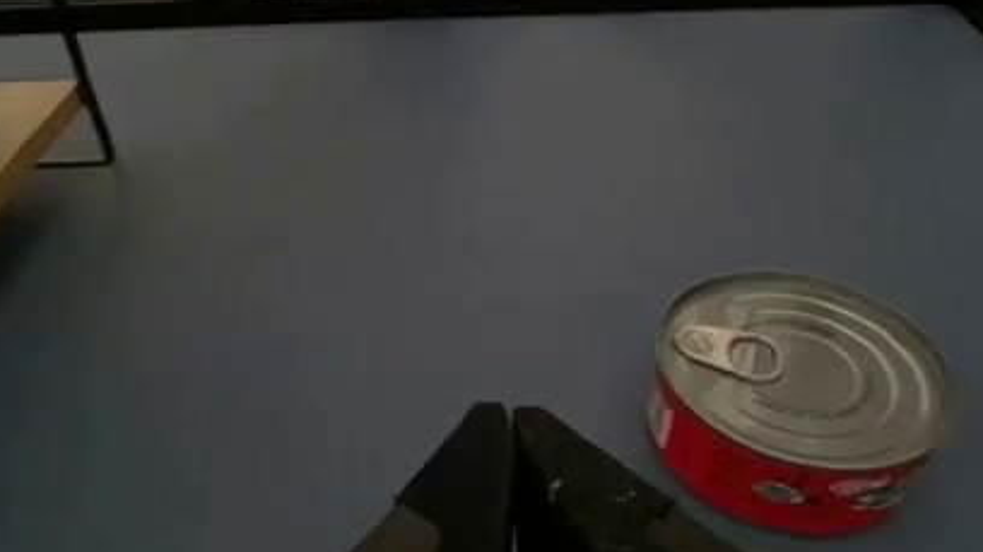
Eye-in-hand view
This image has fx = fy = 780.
**In which horizontal direction must the red-sided tin at pixel (798,413) be translated to be centred in the frame?**
left

**Does the red-sided tin at pixel (798,413) stay within the width that fits between gripper fingers opened to 180 millimetres? Reply YES or NO.**
YES

